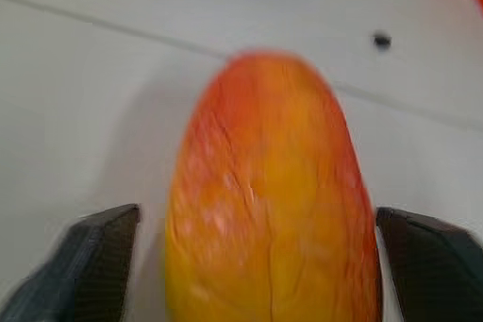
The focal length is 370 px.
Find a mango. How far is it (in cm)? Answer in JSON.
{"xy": [274, 295], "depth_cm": 6.4}
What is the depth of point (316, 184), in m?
0.076
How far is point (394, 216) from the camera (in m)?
0.090
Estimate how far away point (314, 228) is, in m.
0.070
